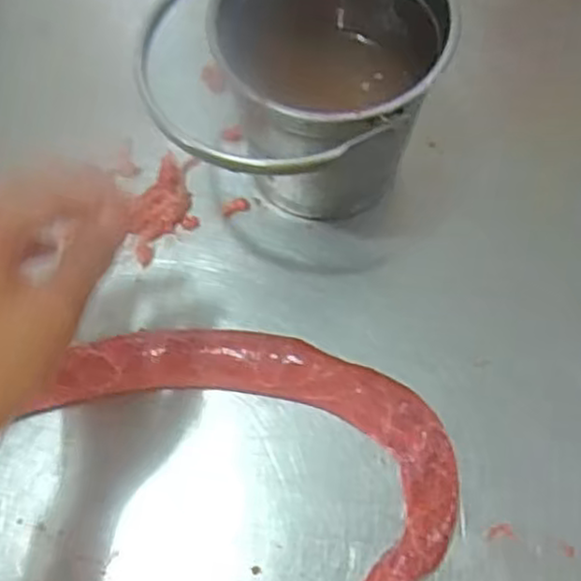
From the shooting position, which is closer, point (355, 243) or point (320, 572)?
point (320, 572)

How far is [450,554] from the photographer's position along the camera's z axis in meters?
0.417

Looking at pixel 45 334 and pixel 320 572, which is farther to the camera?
pixel 320 572

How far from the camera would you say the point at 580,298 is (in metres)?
0.484

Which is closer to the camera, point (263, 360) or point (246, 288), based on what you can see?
point (263, 360)

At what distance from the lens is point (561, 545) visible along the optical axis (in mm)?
417

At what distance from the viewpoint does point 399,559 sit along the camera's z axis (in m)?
0.399

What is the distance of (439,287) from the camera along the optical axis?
0.481m

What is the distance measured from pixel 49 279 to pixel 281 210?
0.740 ft

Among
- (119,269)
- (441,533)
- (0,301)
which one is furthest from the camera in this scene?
(119,269)

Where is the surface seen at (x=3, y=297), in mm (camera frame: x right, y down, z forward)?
(-118, 3, 291)

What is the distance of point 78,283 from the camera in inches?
12.35

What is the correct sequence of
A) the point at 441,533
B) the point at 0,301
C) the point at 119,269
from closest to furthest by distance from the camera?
the point at 0,301, the point at 441,533, the point at 119,269

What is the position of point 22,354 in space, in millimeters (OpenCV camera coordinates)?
(-111, 26, 292)

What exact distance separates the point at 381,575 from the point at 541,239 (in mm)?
250

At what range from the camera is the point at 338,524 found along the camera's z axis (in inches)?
16.58

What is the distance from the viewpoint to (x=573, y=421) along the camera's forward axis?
453 millimetres

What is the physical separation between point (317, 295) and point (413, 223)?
8.3 centimetres

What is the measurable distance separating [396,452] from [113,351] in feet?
0.602

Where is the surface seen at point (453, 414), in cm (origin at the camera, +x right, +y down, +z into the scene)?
(10.2, 7.8, 45.4)

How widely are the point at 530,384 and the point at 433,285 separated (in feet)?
0.286

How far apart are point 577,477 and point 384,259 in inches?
7.10

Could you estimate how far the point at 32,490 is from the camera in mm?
431
